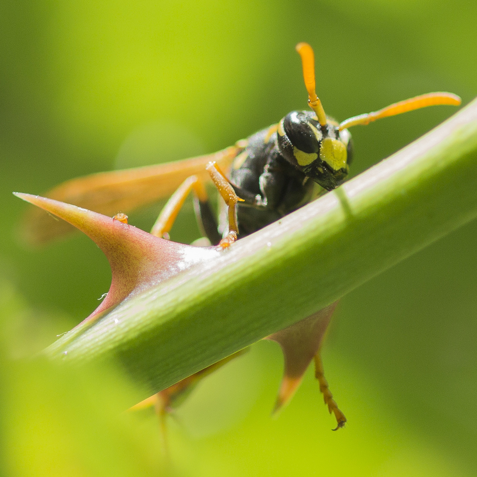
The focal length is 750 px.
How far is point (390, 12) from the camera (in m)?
0.04
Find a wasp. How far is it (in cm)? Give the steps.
Position in the image: (246, 200)
Edge pixels: (39, 240), (459, 103)
Apparent size = √((459 - 39)² + (240 - 103)²) = 442 px
Real size ≈ 1.9 cm
Depth = focal length × real size / apparent size = 750 × 1.9 / 442 = 3.2 cm
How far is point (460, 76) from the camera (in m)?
0.04
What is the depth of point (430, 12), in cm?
3.7
